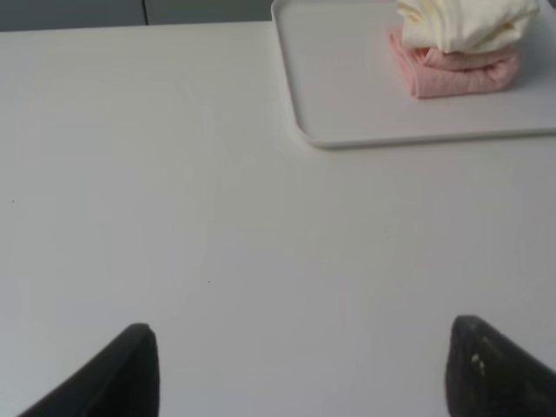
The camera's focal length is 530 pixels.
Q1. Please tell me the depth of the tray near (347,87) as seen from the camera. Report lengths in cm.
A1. 61.0cm

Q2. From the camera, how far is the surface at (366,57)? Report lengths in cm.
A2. 64.3cm

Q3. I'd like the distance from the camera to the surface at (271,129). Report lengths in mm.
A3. 561mm

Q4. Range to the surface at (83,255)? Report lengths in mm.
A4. 451mm

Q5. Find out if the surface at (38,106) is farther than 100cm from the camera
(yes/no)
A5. no

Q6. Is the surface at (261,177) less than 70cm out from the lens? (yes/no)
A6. yes

